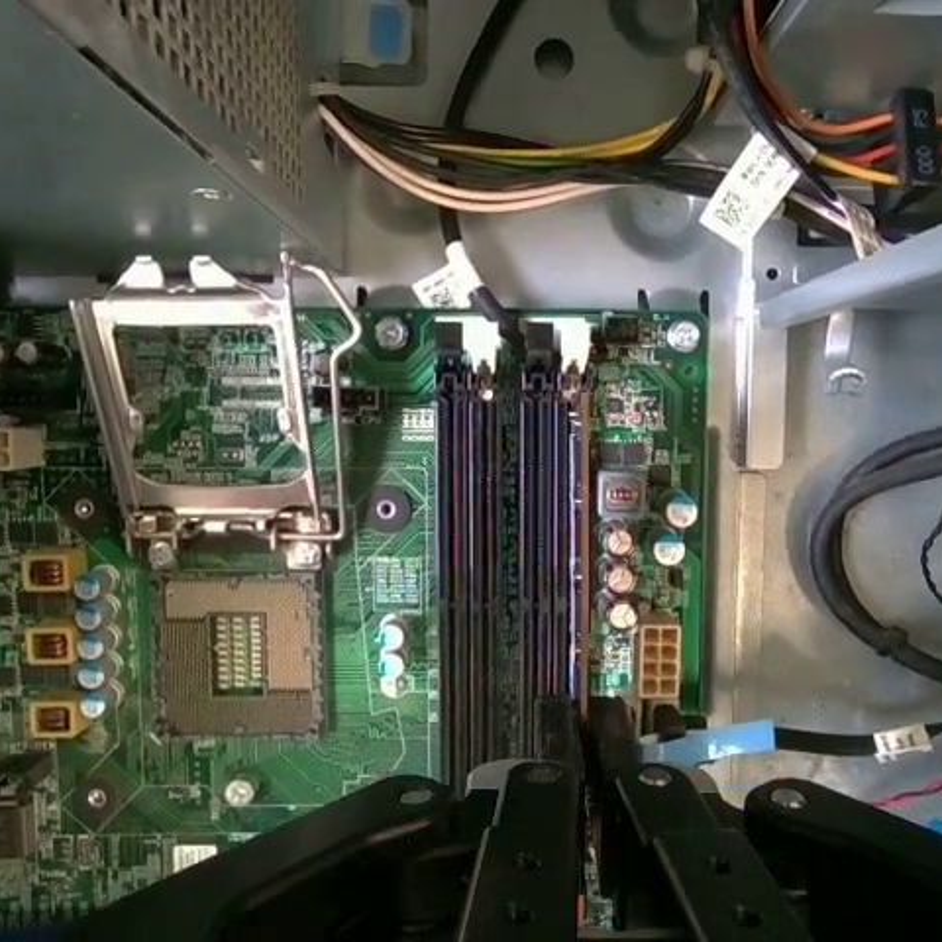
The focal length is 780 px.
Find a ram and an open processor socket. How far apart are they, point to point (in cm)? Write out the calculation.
Ram: pixel (581, 568), depth ≈ 18.8 cm
Open processor socket: pixel (240, 656), depth ≈ 19.6 cm
Offset across the image ≈ 8.9 cm
Depth offset = 19.6 - 18.8 = 0.8 cm
Total distance = sqrt(offset across the image^2 + depth offset^2) = sqrt(8.9^2 + 0.8^2) = 8.9 cm
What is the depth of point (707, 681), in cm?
21.2
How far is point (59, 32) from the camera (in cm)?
7.1
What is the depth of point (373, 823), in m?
0.098
